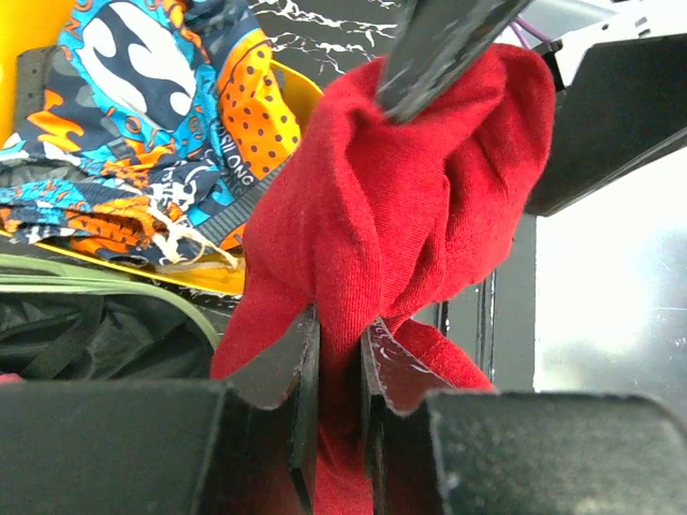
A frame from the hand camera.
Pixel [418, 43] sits 11.3 cm from the camera.
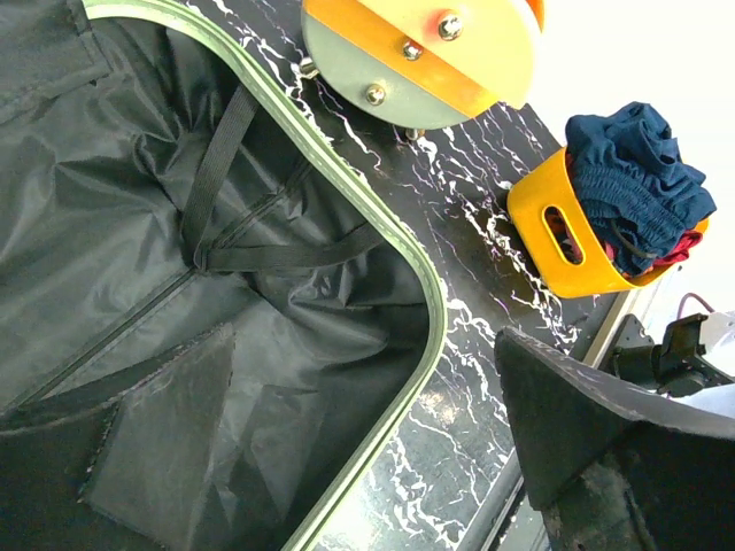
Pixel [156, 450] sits 9.6 cm from the camera.
